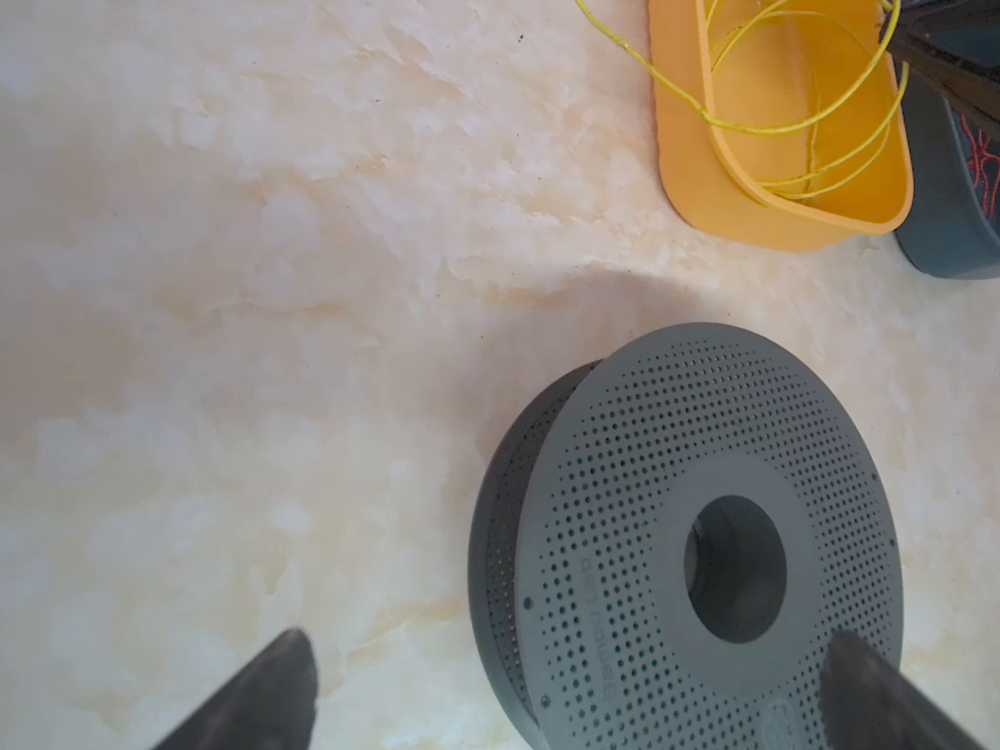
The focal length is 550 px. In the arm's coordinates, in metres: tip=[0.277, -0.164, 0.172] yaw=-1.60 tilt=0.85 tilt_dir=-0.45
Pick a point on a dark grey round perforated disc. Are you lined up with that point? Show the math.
Dark grey round perforated disc: pixel (684, 479)
Going straight down, the gripper lands at: (394, 583)
Gap right in the picture ≈ 0.103 m
Gap up in the picture ≈ 0.038 m
Picture right, in the arm's axes = (cos(yaw), sin(yaw)) = (cos(-1.60), sin(-1.60)) = (-0.029, -1.000)
Picture up, in the arm's axes = (-sin(yaw), cos(yaw)) = (1.000, -0.029)
Move = gap right × picture right + gap up × picture up = 0.103 × (-0.029, -1.000) + 0.038 × (1.000, -0.029) = (0.035, -0.104) m
Target = tip + move = (0.277, -0.164) + (0.035, -0.104) = (0.312, -0.268) m
Distance to move = √(0.035² + (-0.104)²) = 0.110 m
Lined up (within 0.02 m)? 0.110 ≥ 0.02, so no
